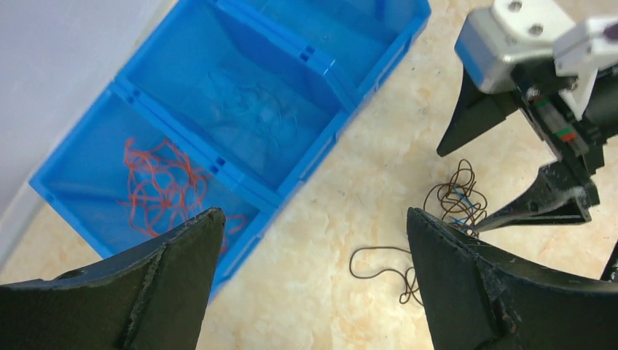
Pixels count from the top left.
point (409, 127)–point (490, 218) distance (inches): 8
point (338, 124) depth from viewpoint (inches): 15
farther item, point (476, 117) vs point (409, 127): point (409, 127)
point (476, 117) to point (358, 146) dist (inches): 7
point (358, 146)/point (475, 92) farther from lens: point (358, 146)
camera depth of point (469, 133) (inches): 12
